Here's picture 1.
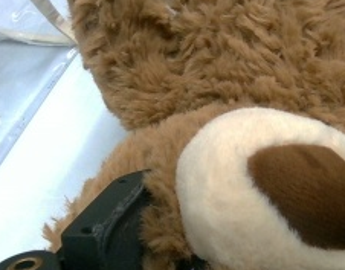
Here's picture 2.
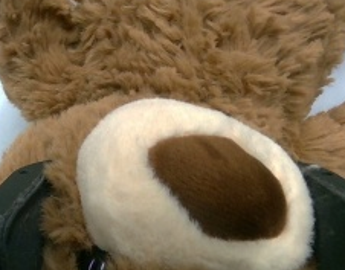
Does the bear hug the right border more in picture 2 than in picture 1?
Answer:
No
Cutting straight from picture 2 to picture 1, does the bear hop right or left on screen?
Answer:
Right
